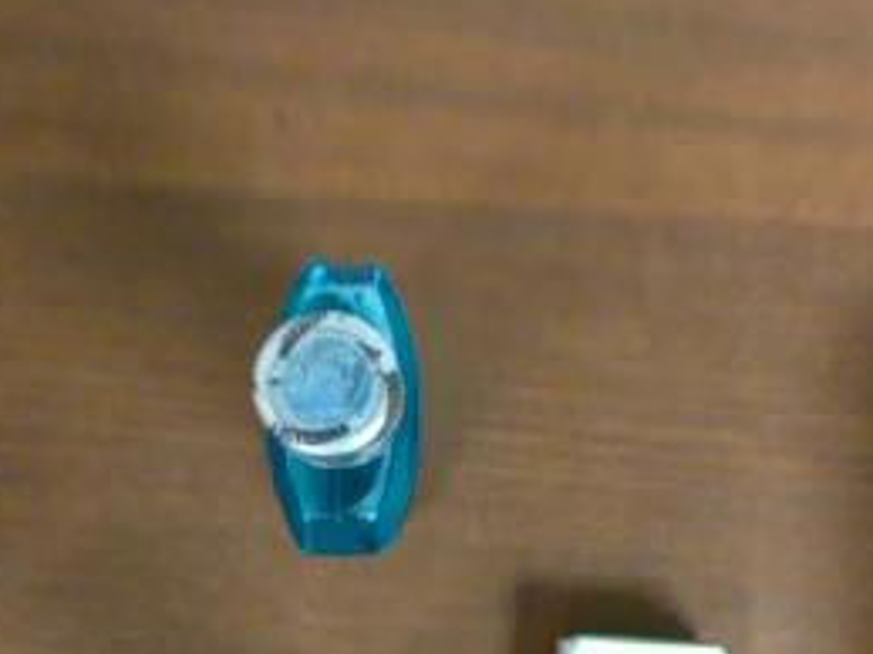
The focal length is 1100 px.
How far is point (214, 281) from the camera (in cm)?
41.5
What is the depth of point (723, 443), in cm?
41.4
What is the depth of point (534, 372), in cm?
41.5
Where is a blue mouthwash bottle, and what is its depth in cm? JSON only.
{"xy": [338, 402], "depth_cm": 23.4}
